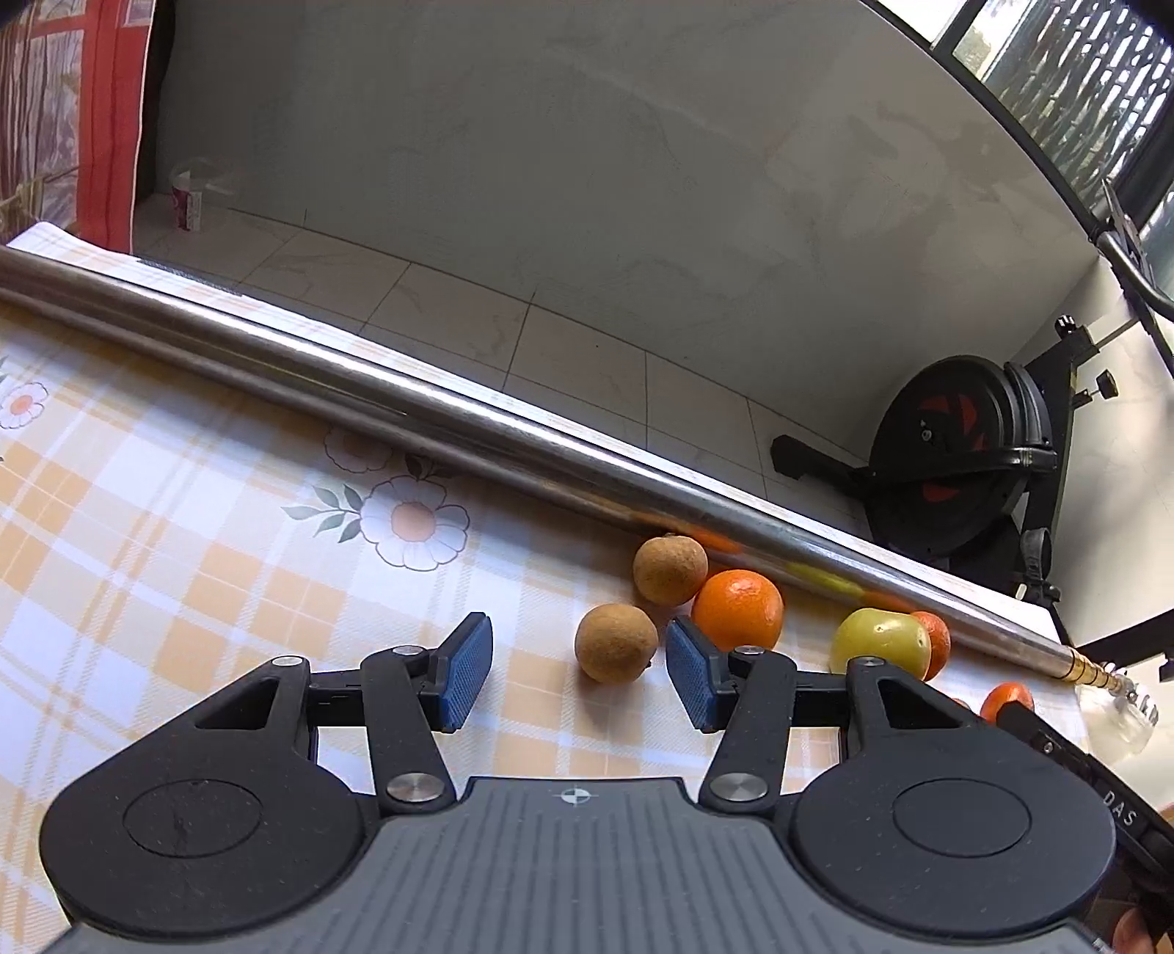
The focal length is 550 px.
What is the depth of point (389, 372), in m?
0.190
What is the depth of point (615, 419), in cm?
109.1
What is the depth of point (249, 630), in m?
0.139
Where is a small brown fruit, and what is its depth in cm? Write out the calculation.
Pixel: (615, 643)
Edges: (617, 603), (617, 685)
Size in the image = 685 − 603 = 82 px
True size ≈ 2.7 cm
Depth = focal length × true size / size in the image = 550 × 2.7 / 82 = 18.1 cm
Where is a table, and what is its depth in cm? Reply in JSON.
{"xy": [147, 514], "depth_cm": 14.2}
